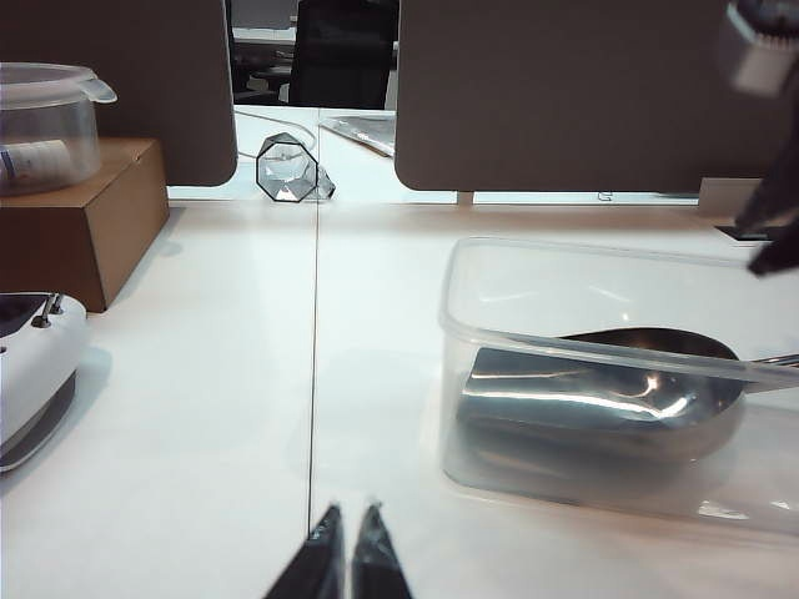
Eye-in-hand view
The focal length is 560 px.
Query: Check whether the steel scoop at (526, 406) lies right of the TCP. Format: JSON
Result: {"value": true}
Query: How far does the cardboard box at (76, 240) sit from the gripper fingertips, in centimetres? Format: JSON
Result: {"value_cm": 42.5}
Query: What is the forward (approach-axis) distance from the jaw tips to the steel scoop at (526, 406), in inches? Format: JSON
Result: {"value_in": 8.1}
